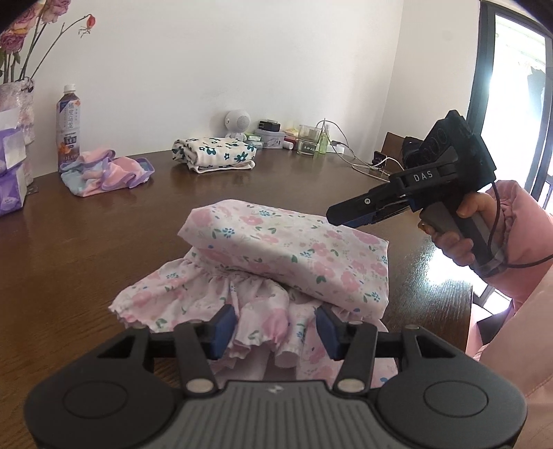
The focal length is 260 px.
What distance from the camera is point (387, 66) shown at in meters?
1.29

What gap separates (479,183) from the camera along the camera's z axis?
0.18 metres

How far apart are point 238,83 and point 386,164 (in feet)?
2.28

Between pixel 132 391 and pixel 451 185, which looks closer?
pixel 132 391

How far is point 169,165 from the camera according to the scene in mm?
527

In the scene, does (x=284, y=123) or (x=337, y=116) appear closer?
(x=284, y=123)

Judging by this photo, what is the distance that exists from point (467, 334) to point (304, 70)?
42.44 inches

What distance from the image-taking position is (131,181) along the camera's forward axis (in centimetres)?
38.7

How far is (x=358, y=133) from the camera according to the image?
1.41m

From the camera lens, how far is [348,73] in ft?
3.53

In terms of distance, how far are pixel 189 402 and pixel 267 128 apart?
0.94 metres

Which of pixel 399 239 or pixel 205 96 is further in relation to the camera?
pixel 205 96

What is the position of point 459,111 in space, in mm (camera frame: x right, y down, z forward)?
(1218, -924, 1193)

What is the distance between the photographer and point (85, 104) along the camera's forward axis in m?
0.42

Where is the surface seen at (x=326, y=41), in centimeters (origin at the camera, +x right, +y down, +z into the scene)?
(22.6, -94.0, 86.1)

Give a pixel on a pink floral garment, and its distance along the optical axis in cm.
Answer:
(287, 256), 16.3 cm

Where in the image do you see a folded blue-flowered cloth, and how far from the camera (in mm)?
(214, 154), 499 mm

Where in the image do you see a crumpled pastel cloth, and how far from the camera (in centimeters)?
(104, 173), 34.9 centimeters

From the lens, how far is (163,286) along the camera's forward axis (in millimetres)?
157

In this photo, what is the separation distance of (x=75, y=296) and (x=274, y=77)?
94.6cm

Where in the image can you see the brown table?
[86,263]
